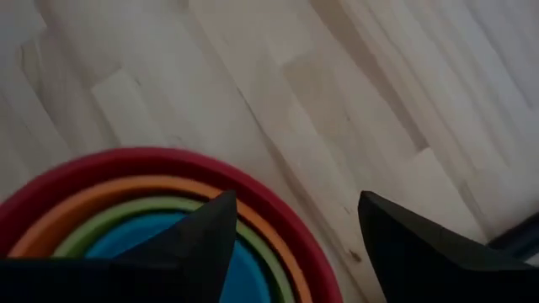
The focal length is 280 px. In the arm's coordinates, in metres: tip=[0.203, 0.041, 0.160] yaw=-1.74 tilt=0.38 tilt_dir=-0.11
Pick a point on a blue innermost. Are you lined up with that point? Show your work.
Blue innermost: at (137, 231)
Going straight down, the gripper lands at: (286, 174)
Offset right in the image ≈ -0.112 m
Offset up in the image ≈ -0.037 m
Image right, in the arm's axes = (cos(yaw), sin(yaw)) = (cos(-1.74), sin(-1.74)) = (-0.168, -0.986)
Image up, in the arm's axes = (-sin(yaw), cos(yaw)) = (0.986, -0.168)
Move = offset right × image right + offset up × image up = -0.112 × (-0.168, -0.986) + (-0.037) × (0.986, -0.168) = (-0.018, 0.117) m
Target = tip + move = (0.203, 0.041) + (-0.018, 0.117) = (0.185, 0.158) m
Distance to move = √((-0.018)² + 0.117²) = 0.118 m
Lined up (within 0.02 m)? 0.118 ≥ 0.02, so no
